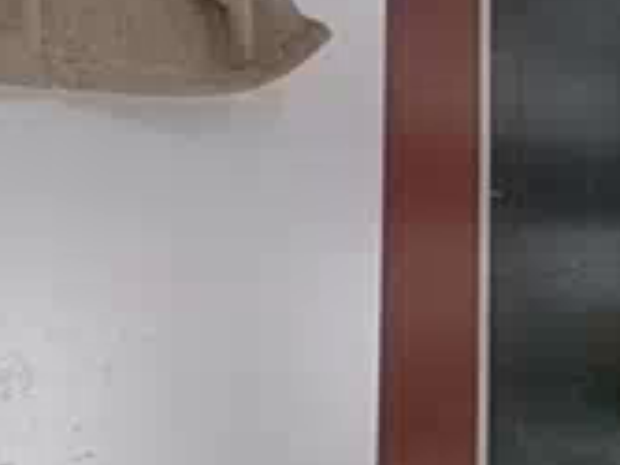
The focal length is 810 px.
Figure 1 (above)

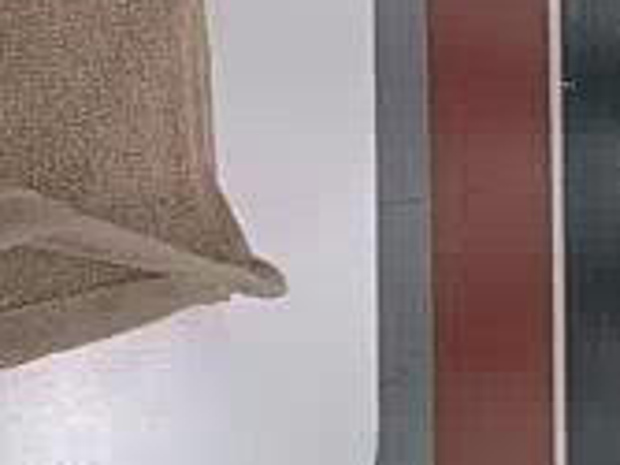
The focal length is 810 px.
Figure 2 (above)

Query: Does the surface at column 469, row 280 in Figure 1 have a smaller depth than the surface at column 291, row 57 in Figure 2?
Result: No
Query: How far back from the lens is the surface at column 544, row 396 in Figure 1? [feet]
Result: 12.6 ft
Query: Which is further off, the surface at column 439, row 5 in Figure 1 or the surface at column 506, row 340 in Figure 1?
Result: The surface at column 506, row 340 in Figure 1
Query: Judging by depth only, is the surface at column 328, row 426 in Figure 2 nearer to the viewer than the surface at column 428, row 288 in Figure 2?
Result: Yes
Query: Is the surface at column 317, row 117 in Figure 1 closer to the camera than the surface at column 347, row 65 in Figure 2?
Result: No
